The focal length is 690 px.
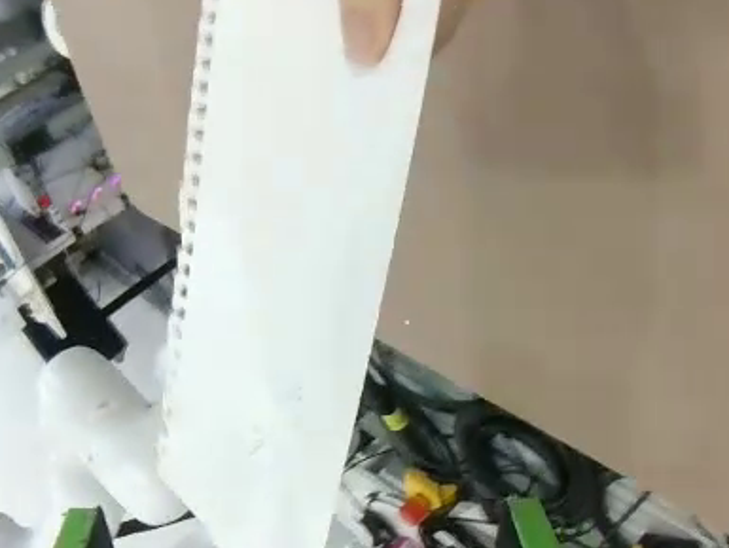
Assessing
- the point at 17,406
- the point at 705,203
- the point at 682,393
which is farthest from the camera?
the point at 17,406

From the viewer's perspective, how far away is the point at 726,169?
0.285 meters

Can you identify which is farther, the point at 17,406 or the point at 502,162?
the point at 17,406

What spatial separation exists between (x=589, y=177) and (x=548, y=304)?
107mm

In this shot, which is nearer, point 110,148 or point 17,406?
point 110,148

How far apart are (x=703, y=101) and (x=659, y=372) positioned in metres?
0.178

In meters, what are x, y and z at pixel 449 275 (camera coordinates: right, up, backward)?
(0.060, -0.001, -0.486)

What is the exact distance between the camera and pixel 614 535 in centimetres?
76.0

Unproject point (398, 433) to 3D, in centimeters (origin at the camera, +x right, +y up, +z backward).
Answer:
(4.6, -21.3, -90.7)

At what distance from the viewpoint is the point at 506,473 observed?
86.0 centimetres

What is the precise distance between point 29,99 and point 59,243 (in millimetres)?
549

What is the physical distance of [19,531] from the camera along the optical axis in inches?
33.74

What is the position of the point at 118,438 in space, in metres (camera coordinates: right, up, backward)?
(-0.281, -0.182, -0.732)

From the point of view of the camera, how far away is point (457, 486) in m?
0.963

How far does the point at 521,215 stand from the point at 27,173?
2887 mm

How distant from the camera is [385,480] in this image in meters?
1.076

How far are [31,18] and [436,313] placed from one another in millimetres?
2164

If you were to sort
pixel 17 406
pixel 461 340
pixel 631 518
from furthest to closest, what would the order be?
1. pixel 17 406
2. pixel 631 518
3. pixel 461 340

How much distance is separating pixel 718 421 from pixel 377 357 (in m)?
0.573

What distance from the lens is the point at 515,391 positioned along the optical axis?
50.5 centimetres

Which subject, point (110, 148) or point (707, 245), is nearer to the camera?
point (707, 245)

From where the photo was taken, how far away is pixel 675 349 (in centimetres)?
36.6

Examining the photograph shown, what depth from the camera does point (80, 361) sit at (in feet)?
2.566
